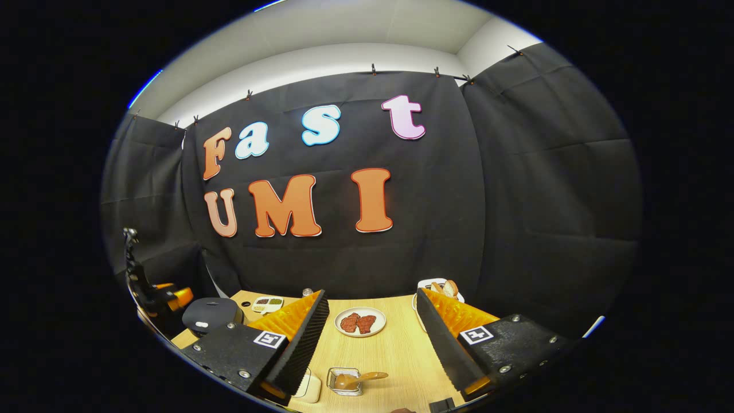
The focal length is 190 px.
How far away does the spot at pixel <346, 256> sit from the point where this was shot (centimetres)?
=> 80.7 centimetres.
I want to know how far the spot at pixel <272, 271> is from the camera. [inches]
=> 33.0 inches.
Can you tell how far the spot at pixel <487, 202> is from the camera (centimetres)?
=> 74.8 centimetres.
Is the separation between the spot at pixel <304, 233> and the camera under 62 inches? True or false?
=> True.
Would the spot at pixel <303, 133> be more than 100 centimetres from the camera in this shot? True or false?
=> False.
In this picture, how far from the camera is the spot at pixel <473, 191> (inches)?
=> 29.8 inches.
